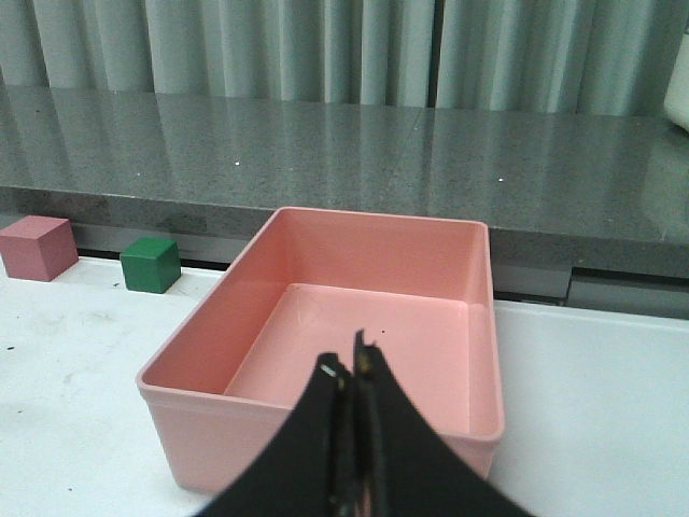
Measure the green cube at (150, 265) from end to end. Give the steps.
Actual size ≈ 6.5 cm
Opposite edges: (150, 238), (150, 291)
Apparent size = 291 − 238 = 53 px
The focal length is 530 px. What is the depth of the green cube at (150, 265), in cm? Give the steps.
Distance from the camera = focal length × actual size / apparent size = 530 × 6.5 / 53 = 65.0 cm
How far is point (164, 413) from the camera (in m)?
0.355
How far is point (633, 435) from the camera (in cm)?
44.4
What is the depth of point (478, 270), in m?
0.548
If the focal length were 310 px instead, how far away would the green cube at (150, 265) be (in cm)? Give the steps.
Distance from the camera = focal length × actual size / apparent size = 310 × 6.5 / 53 = 38.0 cm
